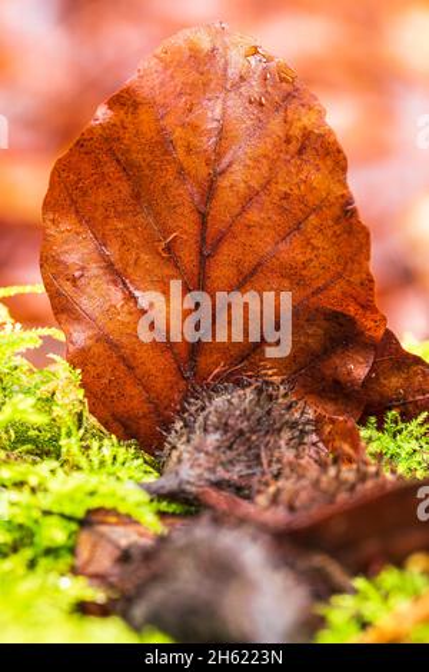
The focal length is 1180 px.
Input: Give the depth of the fallen beech leaf near <210, 230> relative to the camera.
a. 2.6 cm
b. 4.8 cm
c. 9.0 cm
d. 16.9 cm
Output: d.
Input: Is pixel <83, 255> nearer the camera than the spiky beech nut husk near <256, 449>, or is it the reverse?
a. pixel <83, 255>
b. the spiky beech nut husk near <256, 449>
Output: b.
Input: Measure the straight-line distance from the fallen beech leaf near <210, 230> to the spiky beech nut husk near <256, 449>.
a. 1.8 cm
b. 3.7 cm
Output: b.
Input: Estimate the distance from the camera to pixel <225, 362>.
a. 11.6 cm
b. 24.8 cm
c. 17.0 cm
Output: c.
